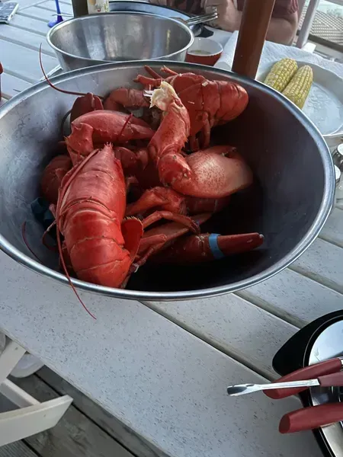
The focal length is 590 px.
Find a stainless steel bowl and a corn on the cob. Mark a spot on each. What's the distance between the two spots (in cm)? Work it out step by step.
Stainless steel bowl: at (118, 39), depth ~ 129.3 cm
Corn on the cob: at (299, 86), depth ~ 125.3 cm
Offset across the image ~ 40.3 cm
Depth offset = 129.3 - 125.3 = 4.0 cm
Total distance = sqrt(offset across the image**2 + depth offset**2) = sqrt(40.3**2 + 4.0**2) = 40.5 cm
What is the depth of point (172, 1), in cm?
166.5
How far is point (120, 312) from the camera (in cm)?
92.2
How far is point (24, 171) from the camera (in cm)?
99.3
